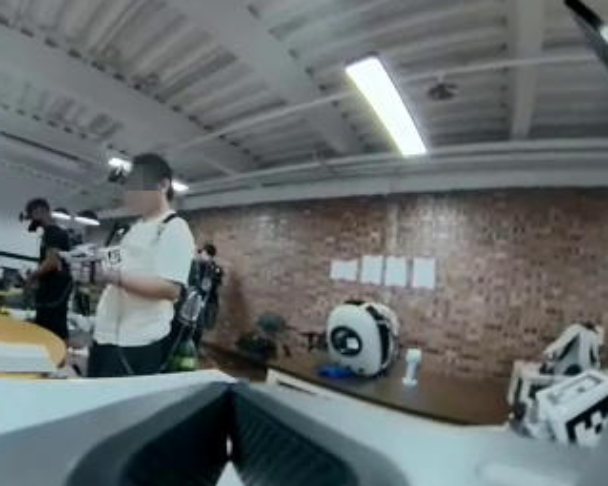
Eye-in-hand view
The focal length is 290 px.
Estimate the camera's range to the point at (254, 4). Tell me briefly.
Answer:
The point at (254, 4) appears at a camera distance of 5.3ft.
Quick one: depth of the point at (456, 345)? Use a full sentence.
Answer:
The z-distance from the camera to the point at (456, 345) is 8.7ft.
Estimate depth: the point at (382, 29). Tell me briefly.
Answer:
The scene depth at the point at (382, 29) is 5.9ft.
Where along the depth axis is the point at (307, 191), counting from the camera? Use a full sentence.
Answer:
The estimated depth of the point at (307, 191) from the camera is 12.3ft.
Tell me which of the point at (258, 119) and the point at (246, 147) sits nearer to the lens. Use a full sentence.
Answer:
Looking at the point at (258, 119) and the point at (246, 147), what sits nearer the lens is the point at (258, 119).
